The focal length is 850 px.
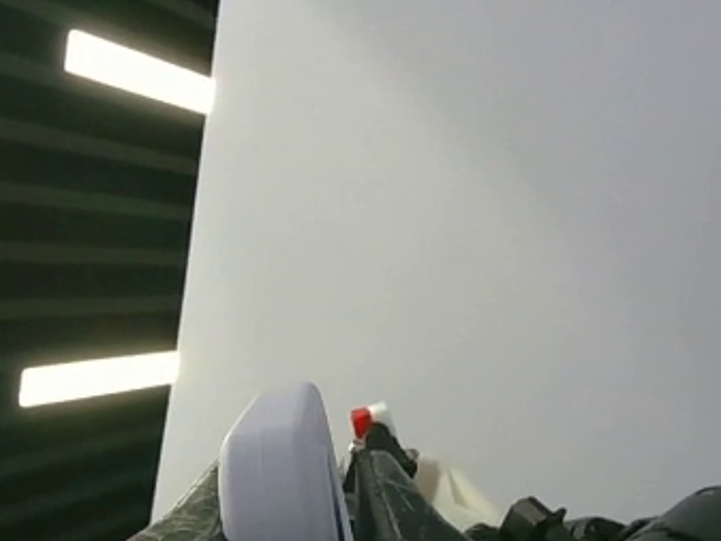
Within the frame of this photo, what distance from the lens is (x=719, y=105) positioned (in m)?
0.69

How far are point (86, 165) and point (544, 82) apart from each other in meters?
2.00

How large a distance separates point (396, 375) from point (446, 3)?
0.34m

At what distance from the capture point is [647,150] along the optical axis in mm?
712

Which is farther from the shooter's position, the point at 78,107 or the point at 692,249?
the point at 78,107

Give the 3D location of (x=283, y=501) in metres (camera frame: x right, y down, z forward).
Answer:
(-0.009, 0.028, 0.101)

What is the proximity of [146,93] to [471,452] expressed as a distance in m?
2.07

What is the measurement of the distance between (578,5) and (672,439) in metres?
0.37

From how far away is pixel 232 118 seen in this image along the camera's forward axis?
2.888 feet

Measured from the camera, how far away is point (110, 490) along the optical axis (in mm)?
2786

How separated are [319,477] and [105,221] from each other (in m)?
2.61

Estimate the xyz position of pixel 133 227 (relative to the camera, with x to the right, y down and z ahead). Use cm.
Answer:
(-72.5, -13.4, 269.3)

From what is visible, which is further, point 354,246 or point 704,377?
point 354,246

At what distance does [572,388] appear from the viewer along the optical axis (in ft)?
2.41

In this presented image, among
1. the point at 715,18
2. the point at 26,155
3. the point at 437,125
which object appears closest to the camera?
the point at 715,18

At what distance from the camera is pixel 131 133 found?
262.4 cm

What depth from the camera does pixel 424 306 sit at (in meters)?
0.79

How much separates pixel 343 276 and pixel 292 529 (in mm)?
727

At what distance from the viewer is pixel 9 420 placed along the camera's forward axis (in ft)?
7.86

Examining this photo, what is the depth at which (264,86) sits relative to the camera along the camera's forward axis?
0.86 metres

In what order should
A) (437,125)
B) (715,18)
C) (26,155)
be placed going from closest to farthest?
(715,18)
(437,125)
(26,155)

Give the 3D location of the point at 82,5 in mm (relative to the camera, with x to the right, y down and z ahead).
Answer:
(-771, -730, 2376)
